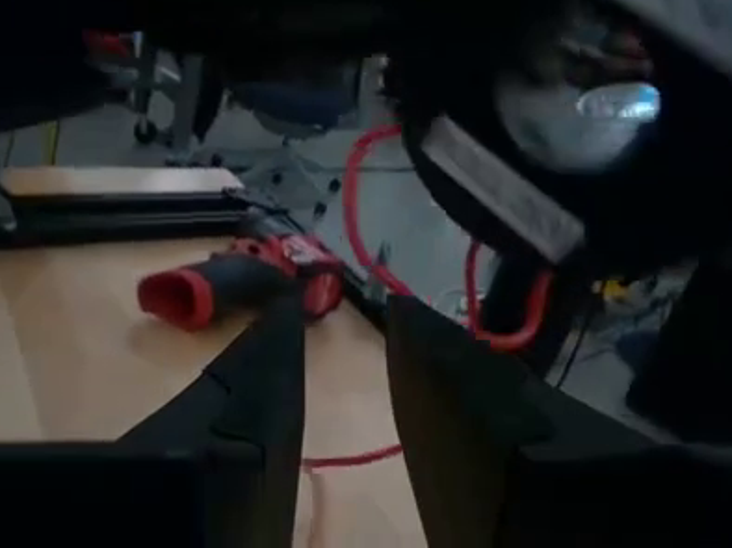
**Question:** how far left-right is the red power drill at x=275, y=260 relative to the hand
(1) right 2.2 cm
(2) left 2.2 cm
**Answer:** 2

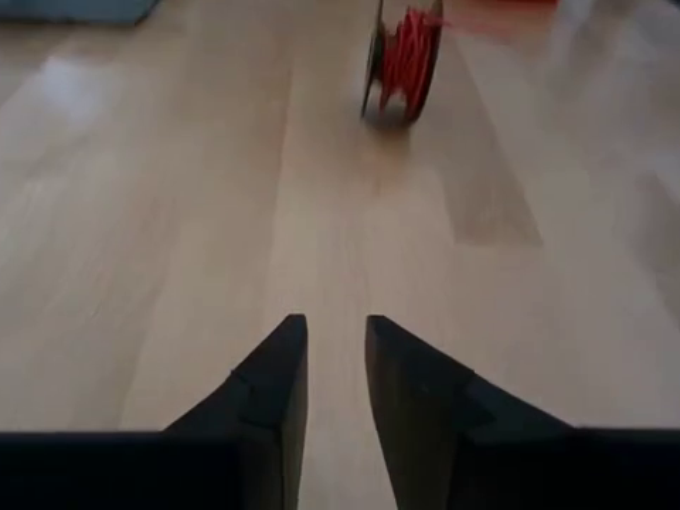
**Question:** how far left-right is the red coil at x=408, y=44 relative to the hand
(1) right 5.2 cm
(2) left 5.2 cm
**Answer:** 1

